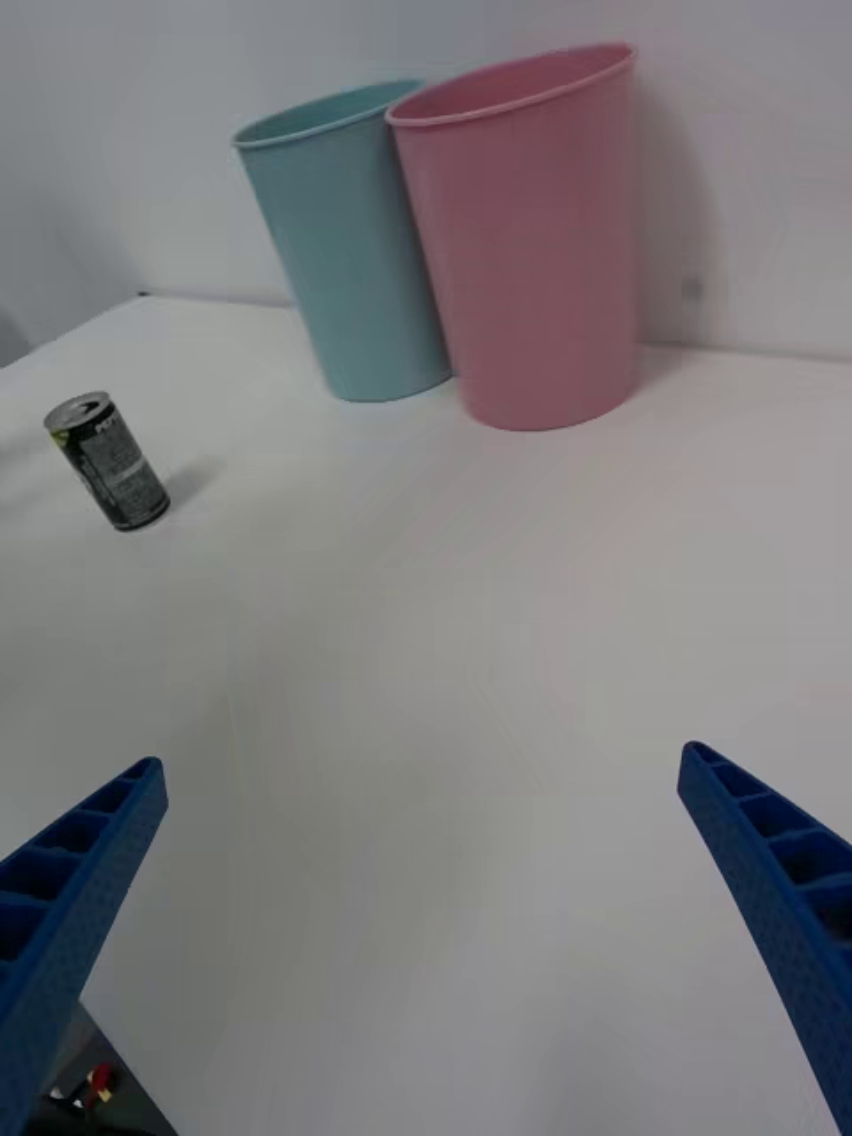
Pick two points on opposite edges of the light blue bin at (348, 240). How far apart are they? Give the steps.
Physical span ≈ 26.3 cm
Edges: (324, 99), (405, 397)
Span in the image = √((405 − 324)² + (397 − 99)²) = 309 px
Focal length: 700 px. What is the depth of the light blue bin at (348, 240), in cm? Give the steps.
Distance = focal length × physical span / span in the image = 700 × 26.3 / 309 = 59.6 cm
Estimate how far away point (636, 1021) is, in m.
0.246
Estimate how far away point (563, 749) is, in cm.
33.4
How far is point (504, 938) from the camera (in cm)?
27.7
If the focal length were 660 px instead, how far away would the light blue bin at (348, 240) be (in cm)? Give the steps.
Distance = focal length × physical span / span in the image = 660 × 26.3 / 309 = 56.2 cm
